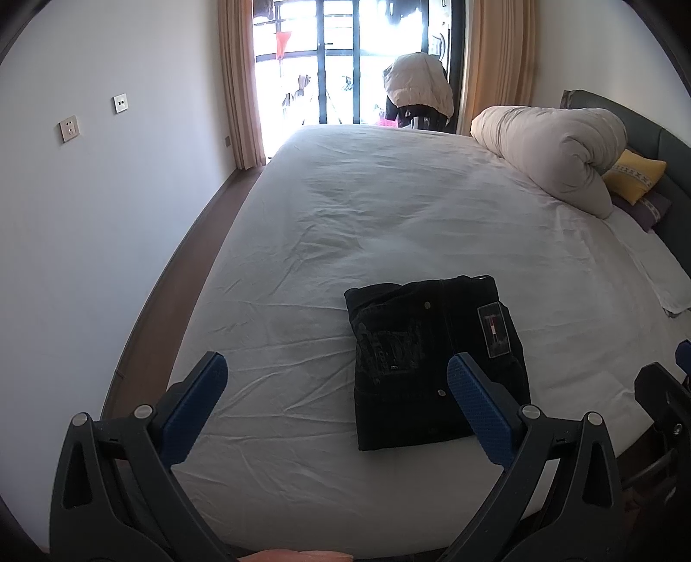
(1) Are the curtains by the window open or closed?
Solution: Open
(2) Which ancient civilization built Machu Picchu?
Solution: The Inca
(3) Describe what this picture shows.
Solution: A bedroom seen from above a gripper, with a dark garment lying on a large bed with a white sheet, and a bright window behind it.
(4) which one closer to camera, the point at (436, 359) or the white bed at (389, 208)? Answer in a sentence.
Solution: Looking at the point at (436, 359) and the white bed at (389, 208), the camera sits closer to the point at (436, 359).
